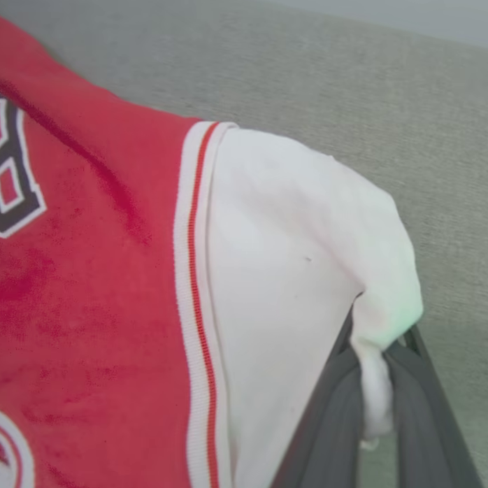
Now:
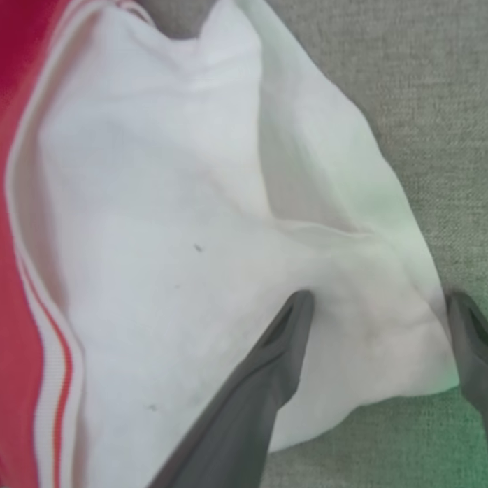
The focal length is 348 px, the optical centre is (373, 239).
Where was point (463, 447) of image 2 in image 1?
out of view
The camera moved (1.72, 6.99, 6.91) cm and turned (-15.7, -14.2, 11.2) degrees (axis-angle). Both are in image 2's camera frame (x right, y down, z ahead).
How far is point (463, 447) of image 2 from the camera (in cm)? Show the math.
Match in image 1: out of view, so can't triangulate
Depth by eye ≈ 9.7 cm
